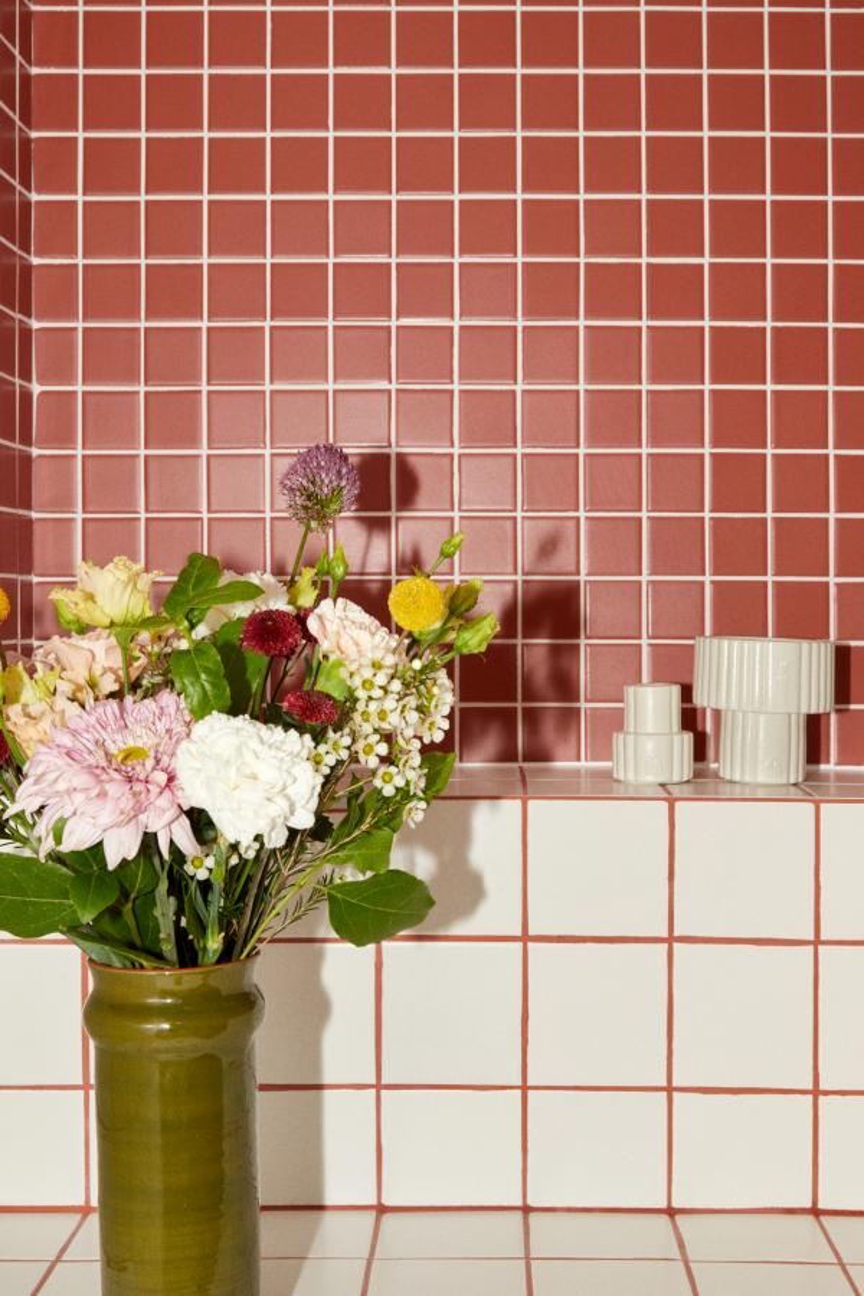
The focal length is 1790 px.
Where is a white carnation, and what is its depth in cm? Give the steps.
Location: (249, 778)
Edge pixels: (186, 740), (314, 817)
Size in pixels = √((314 - 186)² + (817 - 740)²) = 149 px
Physical size ≈ 7.7 cm
Depth = focal length × physical size / size in pixels = 1790 × 7.7 / 149 = 92.5 cm
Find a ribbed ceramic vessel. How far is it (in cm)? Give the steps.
Location: (763, 702)
Edge pixels: (762, 640), (765, 782)
Size in pixels = √((765 - 762)² + (782 - 640)²) = 142 px
Physical size ≈ 10.3 cm
Depth = focal length × physical size / size in pixels = 1790 × 10.3 / 142 = 129.8 cm
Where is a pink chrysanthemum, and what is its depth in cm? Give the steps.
Location: (113, 778)
Edge pixels: (41, 835), (189, 717)
Size in pixels = √((189 - 41)² + (835 - 717)²) = 189 px
Physical size ≈ 9.9 cm
Depth = focal length × physical size / size in pixels = 1790 × 9.9 / 189 = 93.8 cm
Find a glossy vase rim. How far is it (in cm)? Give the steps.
Location: (172, 971)
Edge pixels: (88, 966), (257, 961)
Size in pixels = √((257 - 88)² + (966 - 961)²) = 169 px
Physical size ≈ 9.5 cm
Depth = focal length × physical size / size in pixels = 1790 × 9.5 / 169 = 100.6 cm
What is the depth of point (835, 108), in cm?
139.0
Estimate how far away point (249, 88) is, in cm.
139.4
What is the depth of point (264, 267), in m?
1.391
